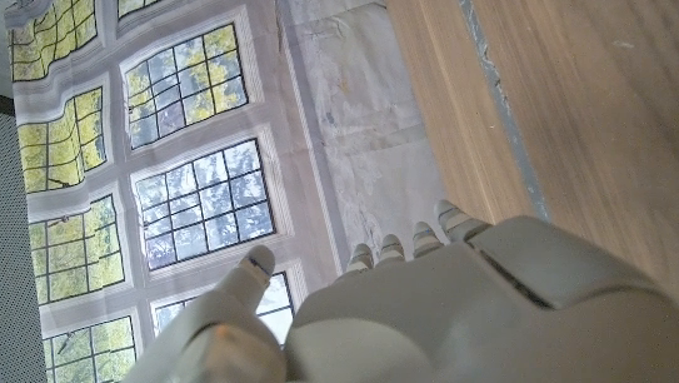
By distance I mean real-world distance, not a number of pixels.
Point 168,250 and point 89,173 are twenty-seven centimetres apart.
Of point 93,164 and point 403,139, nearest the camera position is point 403,139.
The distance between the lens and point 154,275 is fifty-five centimetres.
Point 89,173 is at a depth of sixty-three centimetres.
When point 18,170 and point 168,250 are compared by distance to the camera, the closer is point 168,250.
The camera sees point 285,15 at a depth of fifty-six centimetres.
